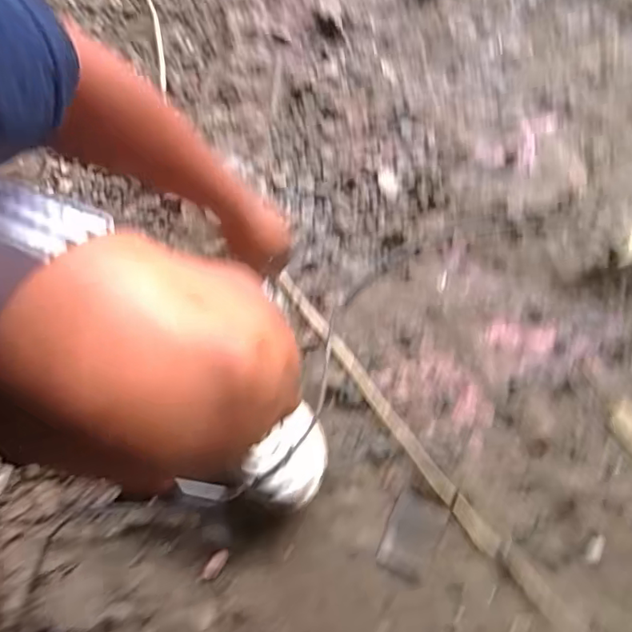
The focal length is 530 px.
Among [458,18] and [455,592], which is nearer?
[455,592]

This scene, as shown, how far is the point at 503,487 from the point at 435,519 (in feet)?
0.340

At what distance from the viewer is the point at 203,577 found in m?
0.746

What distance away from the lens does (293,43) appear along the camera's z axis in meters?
0.882

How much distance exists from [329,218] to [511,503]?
490mm

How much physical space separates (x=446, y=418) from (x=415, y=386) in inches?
2.45

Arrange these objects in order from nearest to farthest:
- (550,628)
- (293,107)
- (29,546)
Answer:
(550,628), (29,546), (293,107)

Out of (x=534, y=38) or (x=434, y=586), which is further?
(x=534, y=38)

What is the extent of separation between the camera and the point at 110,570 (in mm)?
757

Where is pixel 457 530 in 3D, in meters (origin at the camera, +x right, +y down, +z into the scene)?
(0.197, 0.293, 0.742)

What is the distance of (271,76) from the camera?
0.892 meters

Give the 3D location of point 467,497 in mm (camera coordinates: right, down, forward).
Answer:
(210, 246, 734)

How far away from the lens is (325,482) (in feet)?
2.493

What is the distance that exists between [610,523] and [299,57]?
0.872 m

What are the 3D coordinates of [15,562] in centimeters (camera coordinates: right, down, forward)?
(-40.1, 32.8, 76.0)

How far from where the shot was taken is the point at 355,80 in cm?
87.4

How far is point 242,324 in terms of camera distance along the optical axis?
29.0 cm

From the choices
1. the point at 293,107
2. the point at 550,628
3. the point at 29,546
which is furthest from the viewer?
the point at 293,107

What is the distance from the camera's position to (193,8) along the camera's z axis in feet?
3.008

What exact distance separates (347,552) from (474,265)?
450 mm

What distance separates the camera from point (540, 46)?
862 millimetres

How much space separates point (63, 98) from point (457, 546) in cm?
70.7
